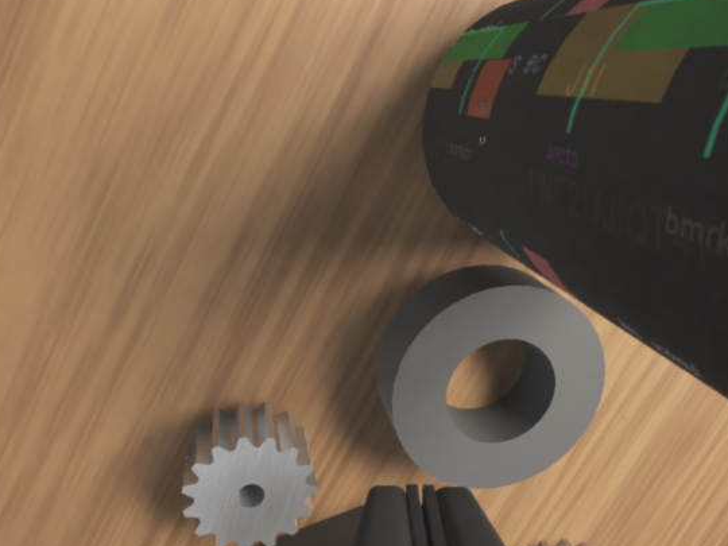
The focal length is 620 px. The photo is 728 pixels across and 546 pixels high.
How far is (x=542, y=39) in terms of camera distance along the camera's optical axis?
0.109 meters

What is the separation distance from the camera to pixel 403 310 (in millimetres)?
177

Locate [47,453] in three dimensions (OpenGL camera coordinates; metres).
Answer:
(-0.088, -0.050, -0.171)

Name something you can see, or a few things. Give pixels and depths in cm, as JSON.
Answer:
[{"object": "can", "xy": [634, 154], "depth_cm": 7.6}, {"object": "gear", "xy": [246, 461], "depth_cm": 16.3}]

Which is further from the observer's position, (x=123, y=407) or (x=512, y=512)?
(x=512, y=512)

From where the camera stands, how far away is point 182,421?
0.177m

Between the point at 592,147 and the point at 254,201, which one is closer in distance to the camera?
the point at 592,147

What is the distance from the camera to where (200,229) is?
0.528 ft

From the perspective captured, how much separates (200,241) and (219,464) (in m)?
0.058

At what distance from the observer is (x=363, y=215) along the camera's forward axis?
169mm

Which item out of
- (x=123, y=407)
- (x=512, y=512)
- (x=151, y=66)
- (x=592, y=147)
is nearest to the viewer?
(x=592, y=147)

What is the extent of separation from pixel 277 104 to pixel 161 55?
0.098 feet

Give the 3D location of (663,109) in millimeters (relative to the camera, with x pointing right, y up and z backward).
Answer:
(35, 19, -72)

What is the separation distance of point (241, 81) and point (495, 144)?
0.229 feet

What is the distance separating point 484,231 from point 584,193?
0.182 ft

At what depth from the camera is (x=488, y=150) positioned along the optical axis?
11.9cm

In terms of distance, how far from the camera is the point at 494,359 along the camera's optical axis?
7.53 inches

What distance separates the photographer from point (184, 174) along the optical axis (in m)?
0.156
